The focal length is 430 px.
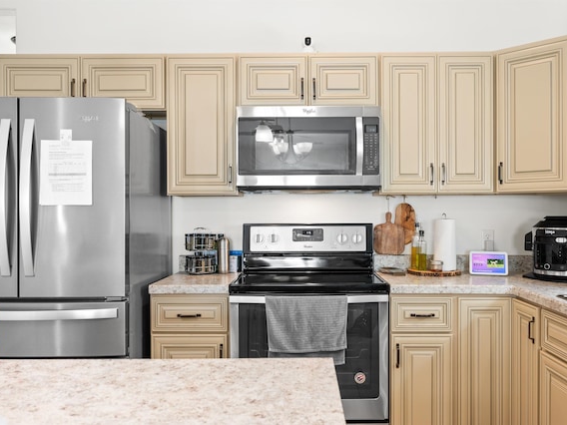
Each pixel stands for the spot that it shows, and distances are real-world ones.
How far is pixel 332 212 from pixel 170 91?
1.24m

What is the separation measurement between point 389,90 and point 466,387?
5.45 ft

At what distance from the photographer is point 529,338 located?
6.58 ft

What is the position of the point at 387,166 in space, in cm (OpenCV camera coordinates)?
(61, -27, 251)

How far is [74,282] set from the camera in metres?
2.08

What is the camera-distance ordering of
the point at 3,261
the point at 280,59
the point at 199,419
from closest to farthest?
1. the point at 199,419
2. the point at 3,261
3. the point at 280,59

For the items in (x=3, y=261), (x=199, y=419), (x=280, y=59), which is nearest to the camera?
(x=199, y=419)

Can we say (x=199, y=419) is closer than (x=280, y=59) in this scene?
Yes

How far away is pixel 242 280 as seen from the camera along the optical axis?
2420 mm

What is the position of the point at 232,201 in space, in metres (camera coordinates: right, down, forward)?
(-0.34, -0.08, 2.87)

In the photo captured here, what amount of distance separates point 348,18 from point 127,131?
5.39ft

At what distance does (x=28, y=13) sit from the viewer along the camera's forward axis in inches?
116

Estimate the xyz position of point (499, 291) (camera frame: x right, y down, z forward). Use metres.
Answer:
(1.09, 0.40, 2.17)

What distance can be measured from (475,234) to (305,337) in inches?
54.4

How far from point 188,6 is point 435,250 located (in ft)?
7.36

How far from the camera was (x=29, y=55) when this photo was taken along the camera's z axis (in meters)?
2.60

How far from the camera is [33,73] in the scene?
8.57ft

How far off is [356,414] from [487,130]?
1719 mm

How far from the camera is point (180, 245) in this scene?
2.89 meters

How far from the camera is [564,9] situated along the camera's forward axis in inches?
108

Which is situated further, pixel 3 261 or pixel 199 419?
pixel 3 261

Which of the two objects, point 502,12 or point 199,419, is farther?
point 502,12

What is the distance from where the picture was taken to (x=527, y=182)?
92.3 inches
